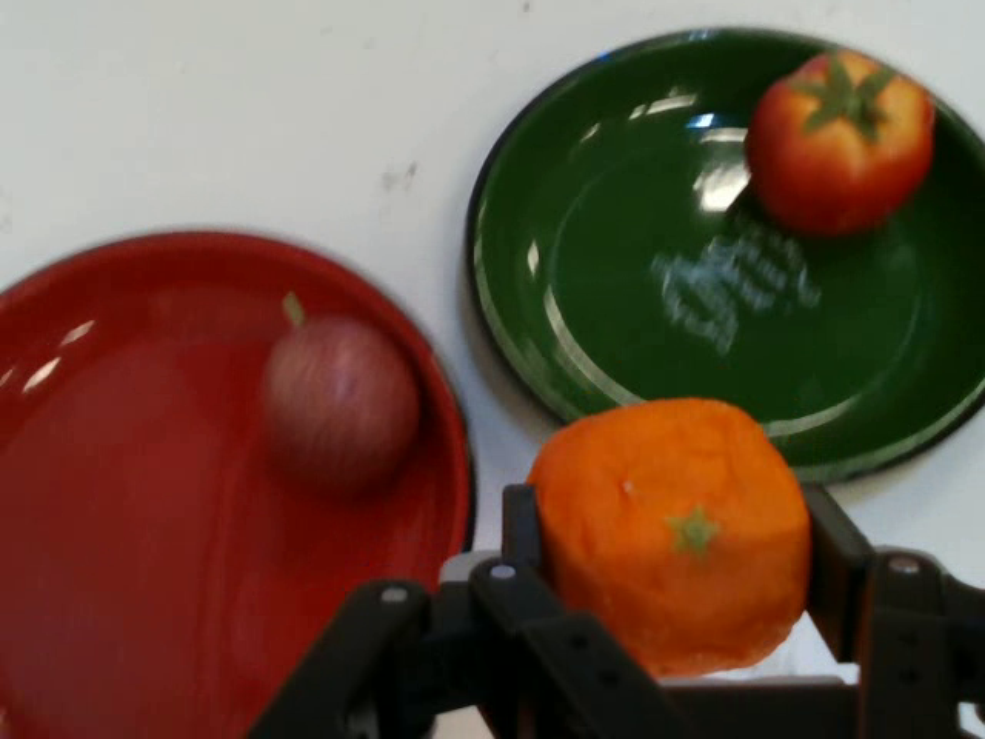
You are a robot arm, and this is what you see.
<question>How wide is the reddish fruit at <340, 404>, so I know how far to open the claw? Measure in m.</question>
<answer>0.060</answer>
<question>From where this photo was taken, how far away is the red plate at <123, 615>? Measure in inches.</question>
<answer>14.4</answer>
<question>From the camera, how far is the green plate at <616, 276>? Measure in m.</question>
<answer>0.412</answer>
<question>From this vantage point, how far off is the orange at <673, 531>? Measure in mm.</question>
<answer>154</answer>
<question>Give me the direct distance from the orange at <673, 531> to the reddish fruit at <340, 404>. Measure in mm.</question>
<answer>204</answer>
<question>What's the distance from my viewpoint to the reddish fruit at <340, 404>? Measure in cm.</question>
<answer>33.9</answer>
